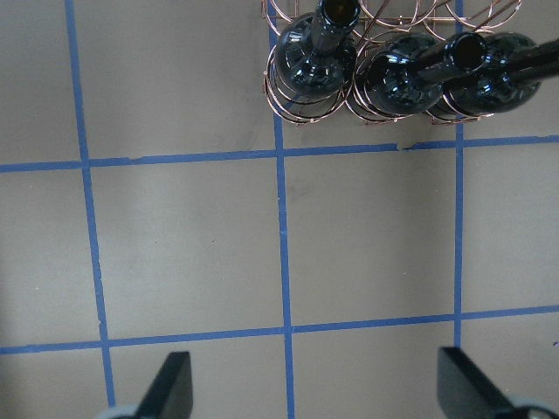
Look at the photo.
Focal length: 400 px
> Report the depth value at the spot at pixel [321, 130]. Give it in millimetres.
519 mm
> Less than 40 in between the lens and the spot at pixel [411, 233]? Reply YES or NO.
YES
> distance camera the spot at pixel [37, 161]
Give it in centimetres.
50.2 cm
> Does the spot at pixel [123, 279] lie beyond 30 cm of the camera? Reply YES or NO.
YES
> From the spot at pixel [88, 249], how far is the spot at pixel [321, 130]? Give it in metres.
0.338 m
